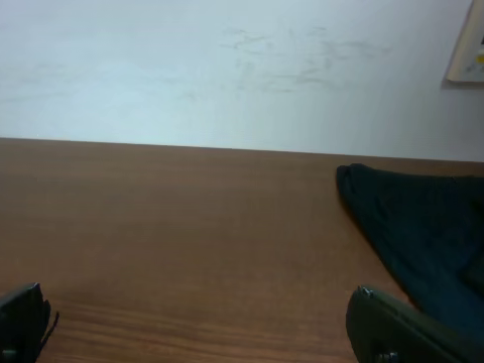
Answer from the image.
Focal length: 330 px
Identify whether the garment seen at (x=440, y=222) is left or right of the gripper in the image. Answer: right
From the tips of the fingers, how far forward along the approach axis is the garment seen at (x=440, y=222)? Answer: 27.3cm
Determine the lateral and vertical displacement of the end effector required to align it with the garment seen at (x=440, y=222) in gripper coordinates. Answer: 29.8cm to the right, 14.1cm down
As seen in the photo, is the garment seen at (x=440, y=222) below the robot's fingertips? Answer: no
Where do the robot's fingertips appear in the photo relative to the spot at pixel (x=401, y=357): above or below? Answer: above
